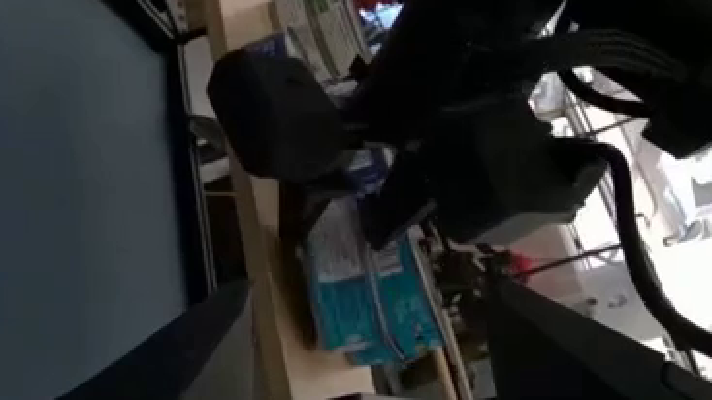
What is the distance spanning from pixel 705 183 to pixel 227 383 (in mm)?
4531

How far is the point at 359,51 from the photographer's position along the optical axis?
53.1cm

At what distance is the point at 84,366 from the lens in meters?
0.385

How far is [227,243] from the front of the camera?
645 millimetres

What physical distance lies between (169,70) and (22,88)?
258mm

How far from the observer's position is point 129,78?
0.562 metres

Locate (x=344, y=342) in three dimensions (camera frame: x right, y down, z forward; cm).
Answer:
(-0.8, 8.8, 39.3)

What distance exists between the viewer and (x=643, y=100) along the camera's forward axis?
242 mm

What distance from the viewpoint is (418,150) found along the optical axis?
0.940 feet

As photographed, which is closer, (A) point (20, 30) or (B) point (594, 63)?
(B) point (594, 63)

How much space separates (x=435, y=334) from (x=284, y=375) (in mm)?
148

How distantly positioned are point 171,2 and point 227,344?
2.173 ft

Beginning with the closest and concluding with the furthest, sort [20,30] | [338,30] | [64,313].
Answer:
[64,313] < [20,30] < [338,30]

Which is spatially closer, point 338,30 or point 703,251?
point 338,30

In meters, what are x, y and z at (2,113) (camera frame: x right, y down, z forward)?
(-0.222, -0.054, 0.378)

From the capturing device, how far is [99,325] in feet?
1.355

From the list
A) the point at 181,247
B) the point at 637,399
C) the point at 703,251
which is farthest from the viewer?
the point at 703,251

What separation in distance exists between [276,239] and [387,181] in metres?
0.072

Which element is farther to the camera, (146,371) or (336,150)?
(336,150)

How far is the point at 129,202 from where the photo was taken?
0.497 metres

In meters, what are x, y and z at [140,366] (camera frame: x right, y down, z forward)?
(-0.024, 0.018, 0.069)

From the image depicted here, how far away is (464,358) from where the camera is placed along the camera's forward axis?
3.204 m

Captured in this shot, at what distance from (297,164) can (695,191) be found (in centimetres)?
432.9
